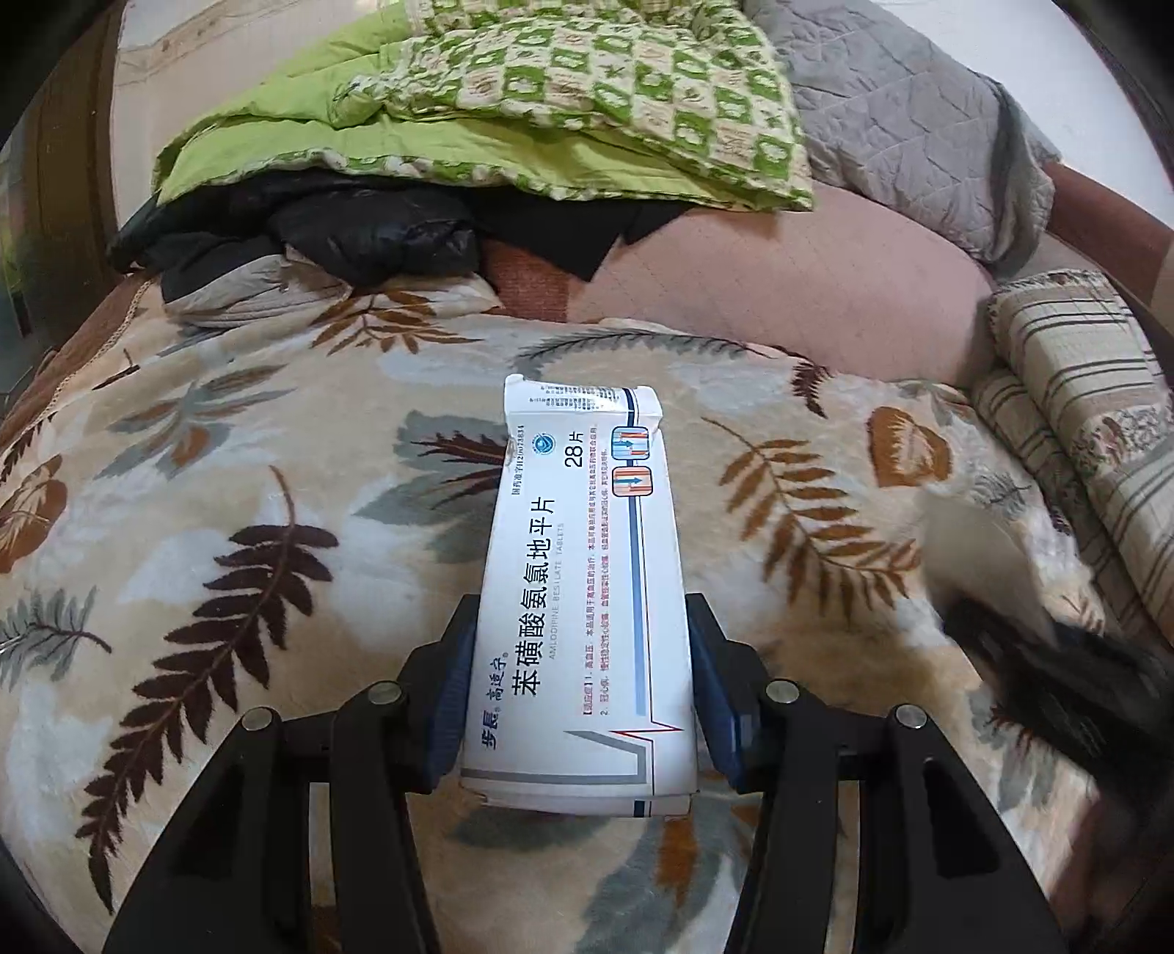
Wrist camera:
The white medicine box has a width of five centimetres.
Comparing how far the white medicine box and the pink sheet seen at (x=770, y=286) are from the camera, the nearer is the white medicine box.
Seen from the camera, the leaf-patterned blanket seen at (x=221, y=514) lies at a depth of seventeen centimetres.
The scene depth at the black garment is twenty-eight centimetres.
